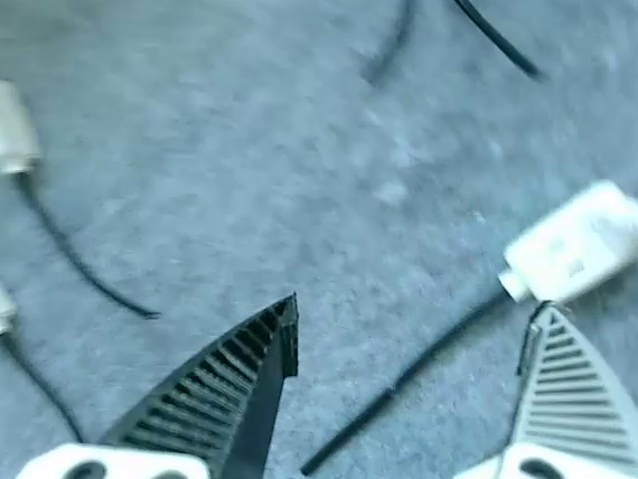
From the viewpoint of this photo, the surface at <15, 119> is 27.0 cm away.
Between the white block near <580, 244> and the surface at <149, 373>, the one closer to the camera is the white block near <580, 244>.
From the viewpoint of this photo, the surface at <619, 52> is 21.0 cm away.
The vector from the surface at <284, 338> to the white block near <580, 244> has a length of 13.9 cm.
